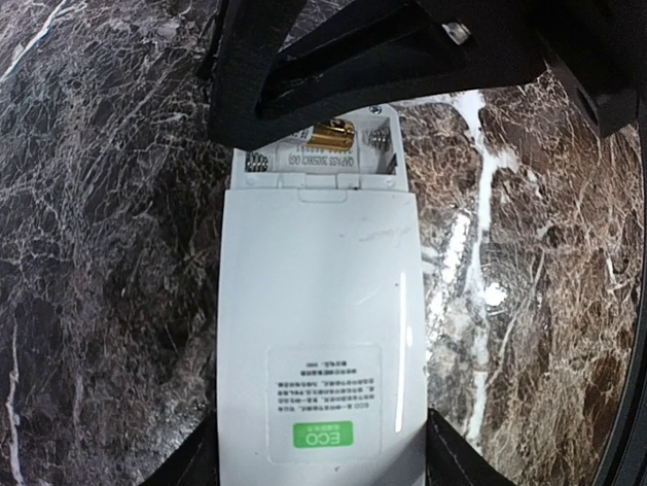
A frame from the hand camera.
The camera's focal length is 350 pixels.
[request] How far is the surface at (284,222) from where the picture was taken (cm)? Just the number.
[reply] 9.4
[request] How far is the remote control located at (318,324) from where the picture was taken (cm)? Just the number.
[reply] 8.7
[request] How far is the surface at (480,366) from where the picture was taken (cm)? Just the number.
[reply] 10.6
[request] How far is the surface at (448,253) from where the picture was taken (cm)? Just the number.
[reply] 11.3
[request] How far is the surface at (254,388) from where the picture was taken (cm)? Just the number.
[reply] 8.1
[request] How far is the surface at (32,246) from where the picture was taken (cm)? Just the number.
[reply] 10.1
